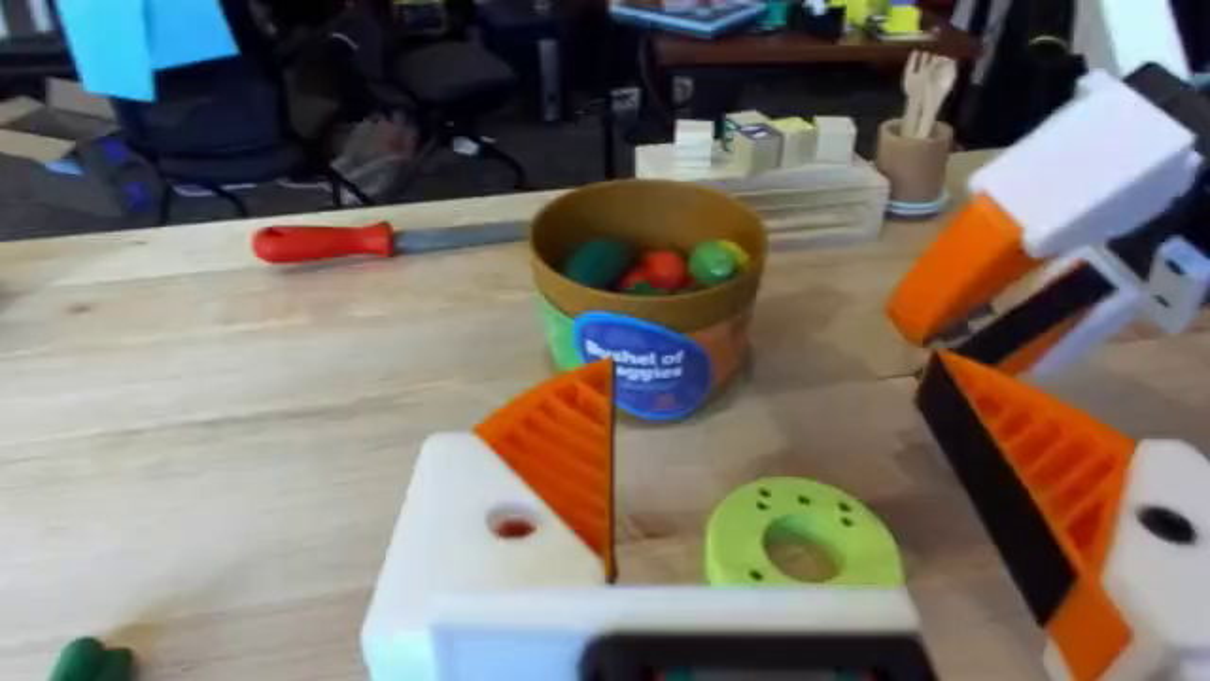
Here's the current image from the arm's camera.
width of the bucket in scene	12 centimetres
